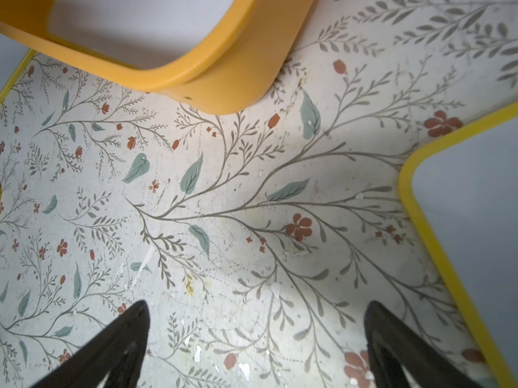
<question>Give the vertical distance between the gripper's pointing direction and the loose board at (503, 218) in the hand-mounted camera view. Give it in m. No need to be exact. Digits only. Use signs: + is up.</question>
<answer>0.03</answer>
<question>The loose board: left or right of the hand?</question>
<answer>right</answer>
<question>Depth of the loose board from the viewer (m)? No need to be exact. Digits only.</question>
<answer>0.10</answer>
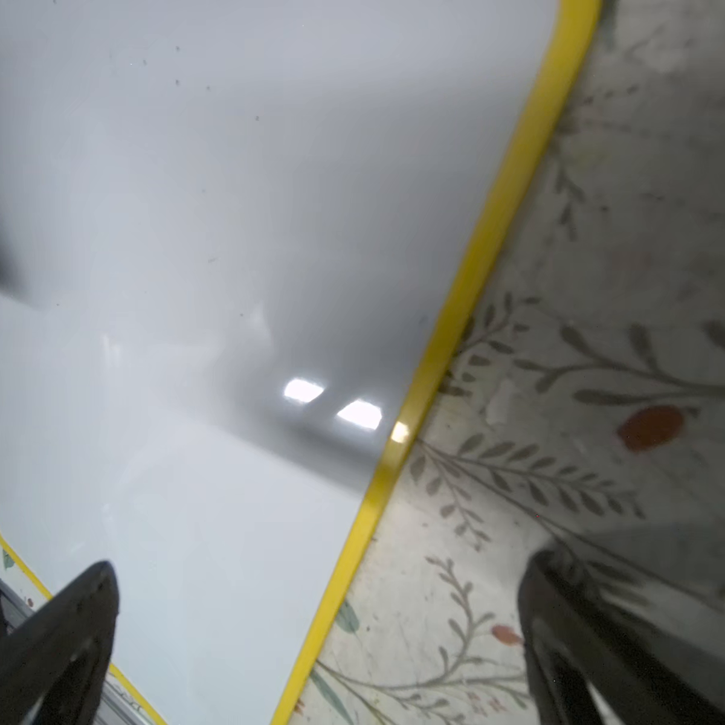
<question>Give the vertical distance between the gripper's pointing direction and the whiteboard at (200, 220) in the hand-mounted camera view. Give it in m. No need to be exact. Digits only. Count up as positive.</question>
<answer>0.07</answer>
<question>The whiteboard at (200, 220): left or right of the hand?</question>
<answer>left</answer>
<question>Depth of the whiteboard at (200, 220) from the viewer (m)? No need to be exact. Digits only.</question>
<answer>0.12</answer>
